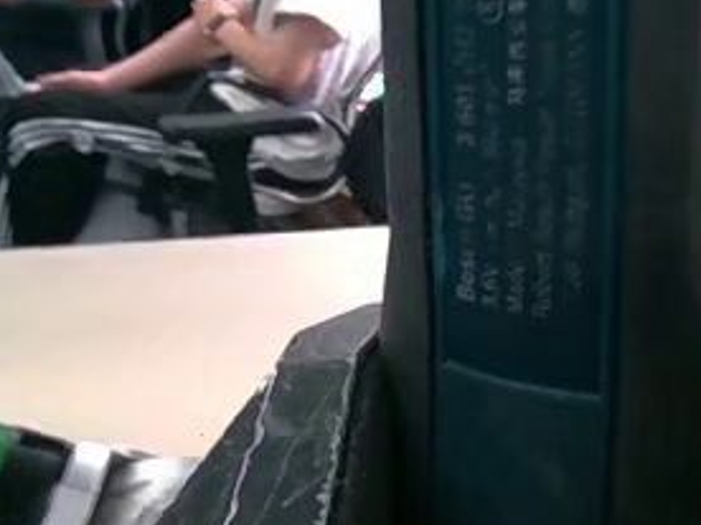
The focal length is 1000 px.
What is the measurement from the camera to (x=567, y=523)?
70 millimetres

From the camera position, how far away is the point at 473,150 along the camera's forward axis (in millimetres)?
65

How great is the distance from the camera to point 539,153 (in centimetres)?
6.3

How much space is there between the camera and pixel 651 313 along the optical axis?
6.3cm

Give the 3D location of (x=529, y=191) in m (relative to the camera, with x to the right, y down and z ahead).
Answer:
(0.012, -0.005, 0.064)

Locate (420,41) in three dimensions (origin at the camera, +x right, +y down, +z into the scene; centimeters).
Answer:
(0.5, -1.5, 6.6)

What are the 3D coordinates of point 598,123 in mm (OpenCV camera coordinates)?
(15, -9, 61)

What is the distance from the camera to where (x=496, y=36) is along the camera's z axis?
63 mm

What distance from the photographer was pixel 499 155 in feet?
0.212

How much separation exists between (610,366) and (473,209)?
1.4 centimetres

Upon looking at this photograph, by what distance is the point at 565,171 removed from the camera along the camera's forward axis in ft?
0.205

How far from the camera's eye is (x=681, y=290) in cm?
6.3

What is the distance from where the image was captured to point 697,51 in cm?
5.8
